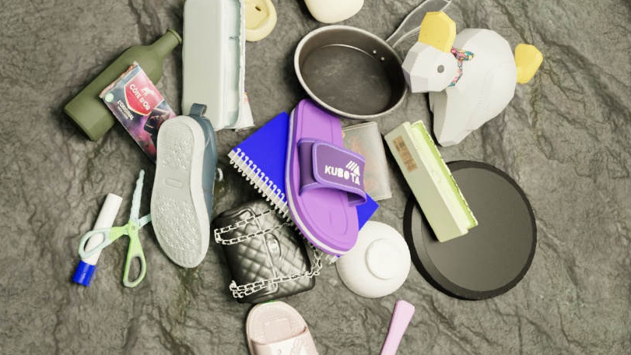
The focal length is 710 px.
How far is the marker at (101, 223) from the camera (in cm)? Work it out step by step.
Opposite edges: (117, 195), (79, 284)
Real size across the line of sight: about 14.1 cm
Size in the image = sqrt((117 - 79)^2 + (284 - 195)^2) = 97 px
Distance from the camera = focal length * real size / size in the image = 710 * 14.1 / 97 = 103.2 cm
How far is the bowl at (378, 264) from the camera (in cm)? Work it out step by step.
Opposite edges: (399, 232), (352, 291)
Real size across the line of sight: about 11.6 cm
Size in the image = sqrt((399 - 352)^2 + (291 - 232)^2) = 75 px
Distance from the camera = focal length * real size / size in the image = 710 * 11.6 / 75 = 109.8 cm
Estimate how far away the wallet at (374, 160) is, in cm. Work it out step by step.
Opposite edges: (359, 123), (377, 200)
Real size across the line of sight: about 12.6 cm
Size in the image = sqrt((377 - 359)^2 + (200 - 123)^2) = 79 px
Distance from the camera = focal length * real size / size in the image = 710 * 12.6 / 79 = 113.2 cm
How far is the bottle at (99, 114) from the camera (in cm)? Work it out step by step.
Opposite edges: (77, 126), (175, 31)
Real size across the line of sight: about 20.6 cm
Size in the image = sqrt((175 - 77)^2 + (126 - 31)^2) = 136 px
Distance from the camera = focal length * real size / size in the image = 710 * 20.6 / 136 = 107.5 cm
